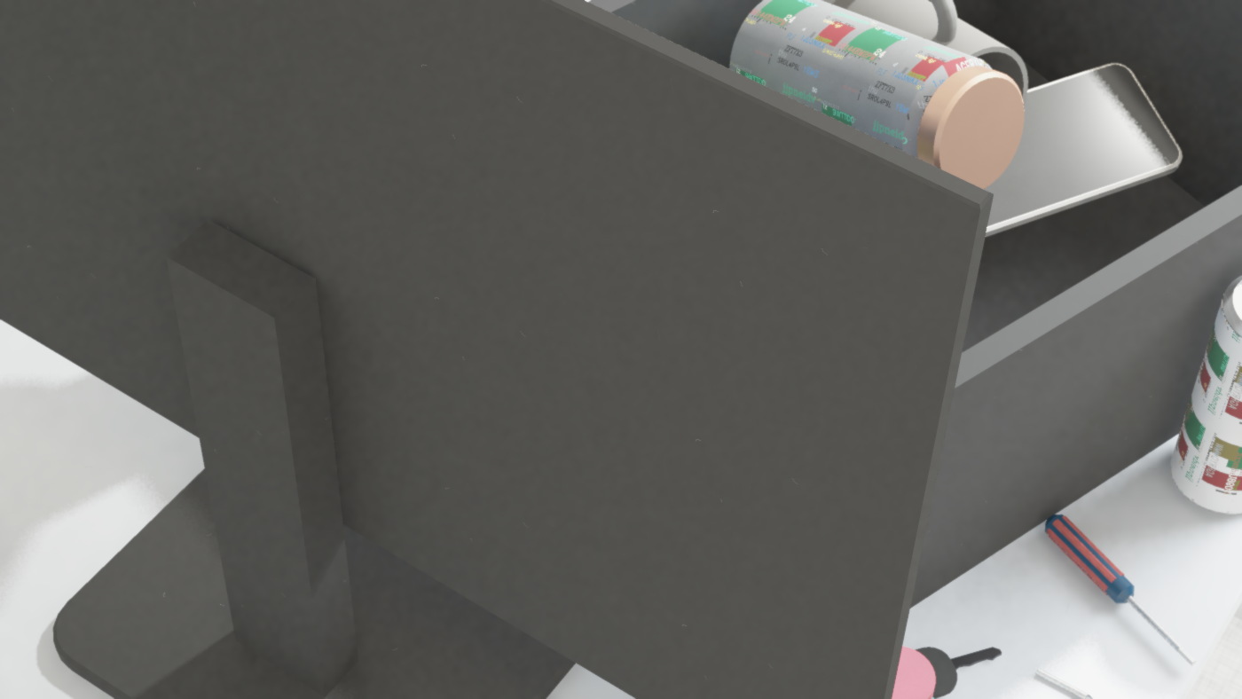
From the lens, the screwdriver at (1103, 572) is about 116.7 centimeters away.
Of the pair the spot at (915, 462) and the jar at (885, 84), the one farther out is the jar at (885, 84).
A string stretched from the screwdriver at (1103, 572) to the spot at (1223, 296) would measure 14.9 centimeters.
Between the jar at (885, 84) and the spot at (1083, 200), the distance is 17.4 centimeters.
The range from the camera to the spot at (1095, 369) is 111.9 centimeters.
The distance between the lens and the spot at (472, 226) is 83.8 centimeters.
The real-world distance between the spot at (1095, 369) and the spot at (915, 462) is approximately 36.9 centimeters.
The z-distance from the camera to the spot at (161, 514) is 118.0 centimeters.
